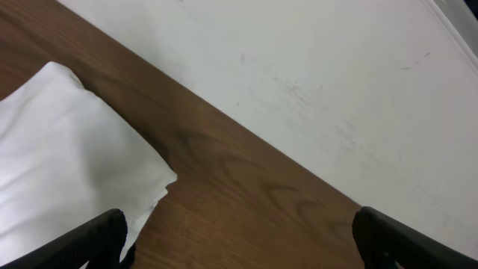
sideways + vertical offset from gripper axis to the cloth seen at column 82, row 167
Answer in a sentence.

The in-plane displacement from the gripper axis to the cloth seen at column 82, row 167 amounts to 0.160 m to the left and 0.065 m down.

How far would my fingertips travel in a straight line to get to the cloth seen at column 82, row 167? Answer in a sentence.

The distance separating the cloth from the fingertips is 0.218 m.

